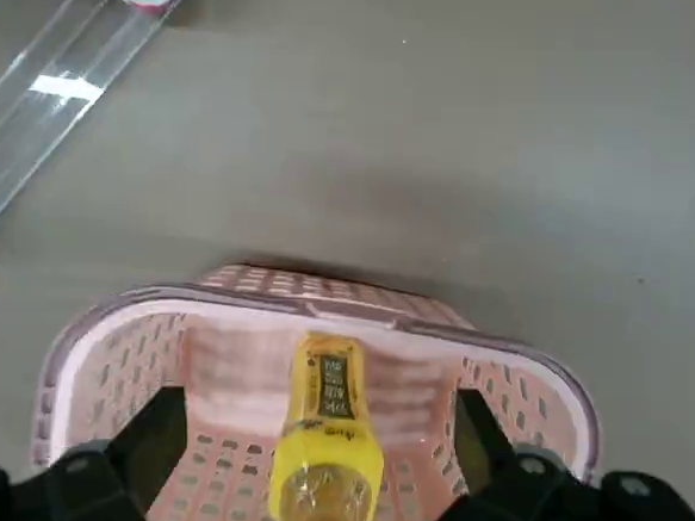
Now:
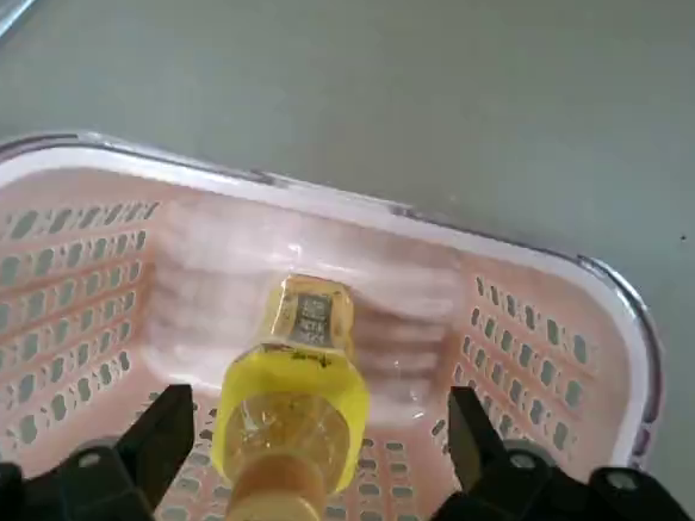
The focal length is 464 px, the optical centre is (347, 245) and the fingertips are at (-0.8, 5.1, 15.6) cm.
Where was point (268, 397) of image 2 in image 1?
[311, 469]
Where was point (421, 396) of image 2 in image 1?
[423, 424]
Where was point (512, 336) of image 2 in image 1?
[494, 384]
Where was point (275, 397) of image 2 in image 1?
[316, 469]
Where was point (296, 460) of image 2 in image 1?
[336, 520]
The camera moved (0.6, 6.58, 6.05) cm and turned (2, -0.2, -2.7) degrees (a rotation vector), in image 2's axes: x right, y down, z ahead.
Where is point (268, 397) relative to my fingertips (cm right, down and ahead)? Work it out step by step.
Match in image 1: (311, 469)
Lens distortion: small
Without the rotation = (311, 469) rotated by (-2, 0.2, 2.7) degrees = (301, 487)
Disparity in y = 487 - 397 = 90 px
Pixels from centre = 487 - 245 = 242 px
Depth = (focal length * move down - pixels from centre * move ahead) / disparity = (464 * 6.58 - 242 * 6.05) / 90 = (3053.12 - 1464.1) / 90 = 1589.02 / 90 = 17.7 cm
Right of the camera = (x - centre x) * depth / focal length = (268 - 347) * 17.7 / 464 = -3.0 cm
Down from the camera = (y - centre y) * depth / focal length = (397 - 245) * 17.7 / 464 = 5.8 cm
Offset = (right, down, depth) - fingertips = (-3.0, 5.8, 17.7) - (-0.8, 5.1, 15.6) = (-2.2, 0.7, 2.1) cm
Would the fingertips close on that exact spot? no
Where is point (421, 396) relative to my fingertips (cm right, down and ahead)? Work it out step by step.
Match in image 1: (423, 424)
Lens distortion: small
Without the rotation = (423, 424) rotated by (-2, 0.2, 2.7) degrees = (417, 446)
Disparity in y = 446 - 396 = 50 px
Pixels from centre = 446 - 245 = 201 px
Depth = (focal length * move down - pixels from centre * move ahead) / disparity = (464 * 6.58 - 201 * 6.05) / 50 = (3053.12 - 1216.05) / 50 = 1837.07 / 50 = 36.7 cm
Right of the camera = (x - centre x) * depth / focal length = (421 - 347) * 36.7 / 464 = 5.9 cm
Down from the camera = (y - centre y) * depth / focal length = (396 - 245) * 36.7 / 464 = 11.9 cm
Offset = (right, down, depth) - fingertips = (5.9, 11.9, 36.7) - (-0.8, 5.1, 15.6) = (6.7, 6.8, 21.1) cm
Would the fingertips close on that exact spot? no
